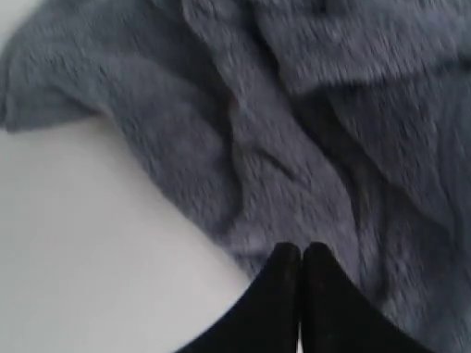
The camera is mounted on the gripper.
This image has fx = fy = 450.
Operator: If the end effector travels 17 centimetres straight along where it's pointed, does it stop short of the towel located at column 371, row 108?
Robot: No.
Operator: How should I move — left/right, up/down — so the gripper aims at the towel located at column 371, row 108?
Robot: I'd say 2.8 centimetres to the right and 3.6 centimetres up.
